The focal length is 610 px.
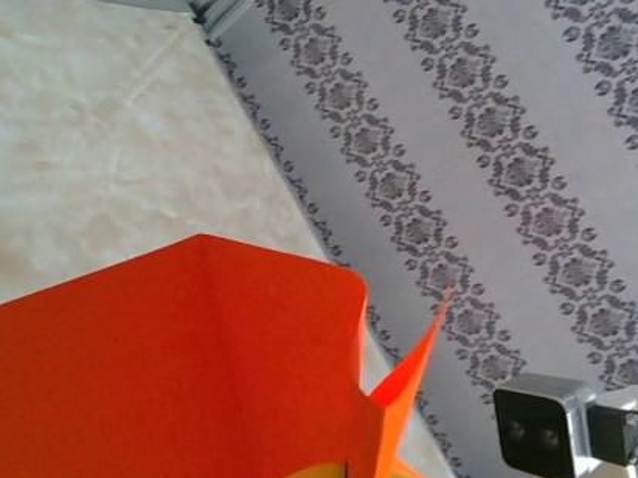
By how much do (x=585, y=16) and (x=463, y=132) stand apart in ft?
0.52

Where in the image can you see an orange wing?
(95, 427)

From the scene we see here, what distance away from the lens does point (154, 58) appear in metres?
0.61

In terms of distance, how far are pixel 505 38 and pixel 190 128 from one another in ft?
1.06

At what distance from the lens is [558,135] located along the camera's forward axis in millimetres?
603

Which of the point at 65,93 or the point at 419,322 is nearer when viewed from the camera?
the point at 65,93

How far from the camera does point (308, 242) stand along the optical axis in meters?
0.65

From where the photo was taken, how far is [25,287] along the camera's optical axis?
389 millimetres

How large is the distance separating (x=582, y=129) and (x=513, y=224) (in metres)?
0.12

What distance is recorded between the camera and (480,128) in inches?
25.25

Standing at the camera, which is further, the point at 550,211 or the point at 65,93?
the point at 550,211

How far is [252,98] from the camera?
77.3cm

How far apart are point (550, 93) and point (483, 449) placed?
40.5 centimetres

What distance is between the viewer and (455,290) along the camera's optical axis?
2.248 feet

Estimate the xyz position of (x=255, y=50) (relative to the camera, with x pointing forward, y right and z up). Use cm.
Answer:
(75.9, -7.6, 22.8)

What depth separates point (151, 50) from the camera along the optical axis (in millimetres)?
608

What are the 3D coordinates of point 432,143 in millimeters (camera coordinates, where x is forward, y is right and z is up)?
(671, 125, 104)

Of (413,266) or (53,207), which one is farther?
(413,266)
